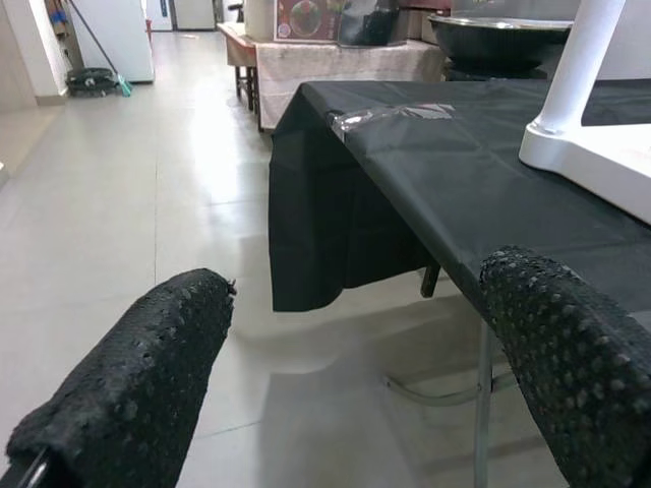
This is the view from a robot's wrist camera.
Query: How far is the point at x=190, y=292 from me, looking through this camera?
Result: 8.3 centimetres.
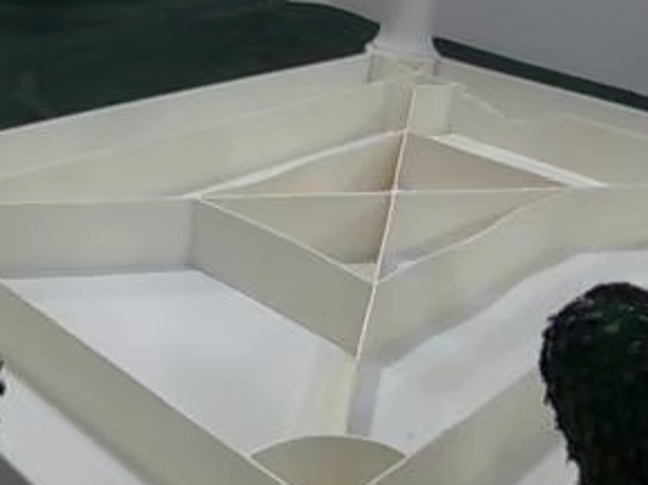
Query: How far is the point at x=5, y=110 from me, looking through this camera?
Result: 61.8 centimetres.
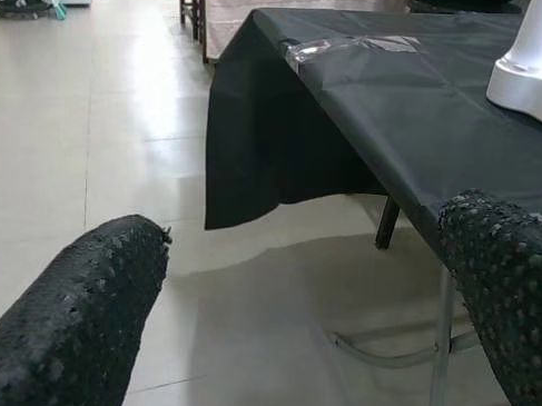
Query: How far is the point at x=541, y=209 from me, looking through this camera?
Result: 31.4 centimetres.
